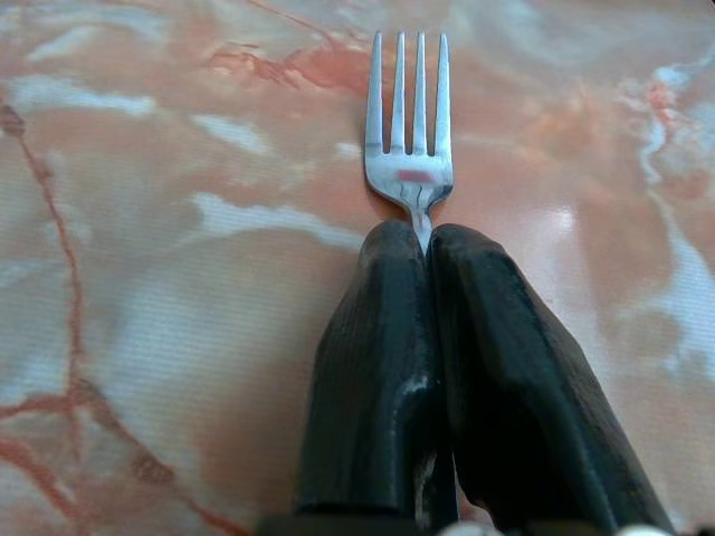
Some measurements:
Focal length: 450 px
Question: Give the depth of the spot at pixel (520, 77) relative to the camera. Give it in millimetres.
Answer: 162 millimetres, roughly.

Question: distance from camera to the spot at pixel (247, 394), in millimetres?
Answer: It's 89 millimetres away.

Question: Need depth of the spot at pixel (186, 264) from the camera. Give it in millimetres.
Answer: The depth is 110 millimetres.

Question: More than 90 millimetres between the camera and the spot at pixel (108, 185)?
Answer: yes

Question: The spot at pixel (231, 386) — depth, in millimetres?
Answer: Its depth is about 90 millimetres.

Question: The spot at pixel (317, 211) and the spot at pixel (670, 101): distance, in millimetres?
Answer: Approximately 135 millimetres.

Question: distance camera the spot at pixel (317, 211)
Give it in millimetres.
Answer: Roughly 120 millimetres.

